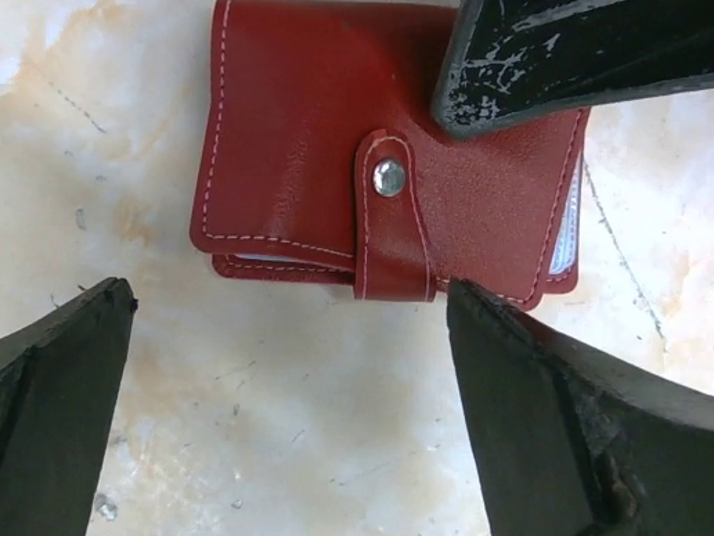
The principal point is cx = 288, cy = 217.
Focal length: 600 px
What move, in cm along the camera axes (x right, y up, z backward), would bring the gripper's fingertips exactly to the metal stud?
2.5, 3.1, 0.0

